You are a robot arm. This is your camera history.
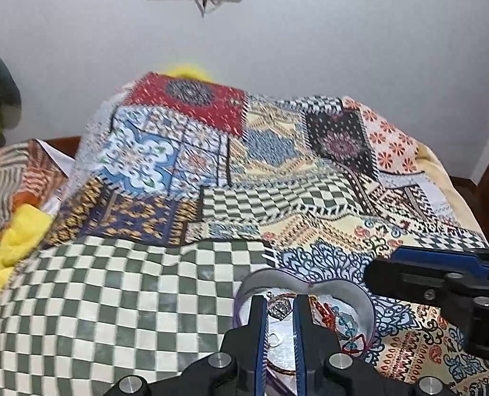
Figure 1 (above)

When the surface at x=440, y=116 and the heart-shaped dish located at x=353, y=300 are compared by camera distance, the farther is the surface at x=440, y=116.
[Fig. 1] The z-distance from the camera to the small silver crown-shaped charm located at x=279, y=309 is 0.19 m.
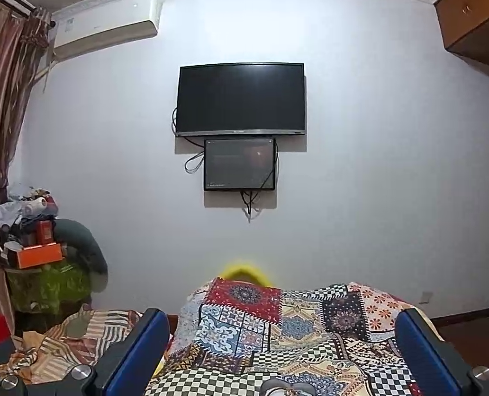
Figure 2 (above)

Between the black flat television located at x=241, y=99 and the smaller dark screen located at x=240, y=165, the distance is 0.37 m.
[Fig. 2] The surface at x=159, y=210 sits 1.68 m from the camera.
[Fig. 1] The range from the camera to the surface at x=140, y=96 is 0.51 m.
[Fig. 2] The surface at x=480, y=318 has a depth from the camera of 1.56 m.
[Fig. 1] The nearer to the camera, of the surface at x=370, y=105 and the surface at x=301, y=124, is the surface at x=301, y=124.
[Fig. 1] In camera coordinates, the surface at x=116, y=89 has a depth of 1.20 m.
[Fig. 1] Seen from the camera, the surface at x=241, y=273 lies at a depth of 0.23 m.
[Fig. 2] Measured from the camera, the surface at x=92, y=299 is 1.73 m away.
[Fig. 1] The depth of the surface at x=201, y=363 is 0.07 m.
